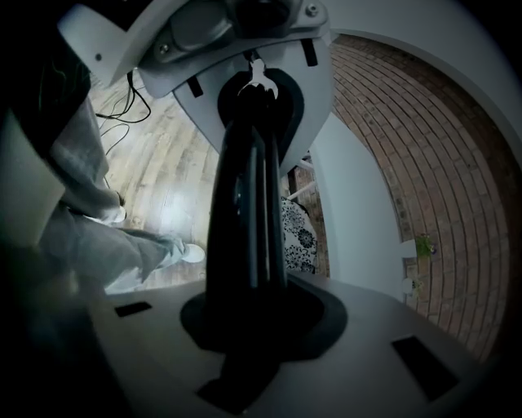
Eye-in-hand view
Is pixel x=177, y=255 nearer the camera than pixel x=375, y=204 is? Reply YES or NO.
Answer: NO
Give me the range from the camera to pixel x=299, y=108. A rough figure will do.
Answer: 71 mm
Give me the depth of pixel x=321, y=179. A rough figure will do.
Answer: 158 mm
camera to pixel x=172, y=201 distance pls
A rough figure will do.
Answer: 701 mm
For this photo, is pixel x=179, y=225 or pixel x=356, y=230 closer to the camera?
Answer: pixel x=356, y=230
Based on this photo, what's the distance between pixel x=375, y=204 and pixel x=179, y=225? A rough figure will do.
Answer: 938 mm
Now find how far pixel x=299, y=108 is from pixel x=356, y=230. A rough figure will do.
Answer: 173 mm
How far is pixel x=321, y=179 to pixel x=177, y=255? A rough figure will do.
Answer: 829 mm
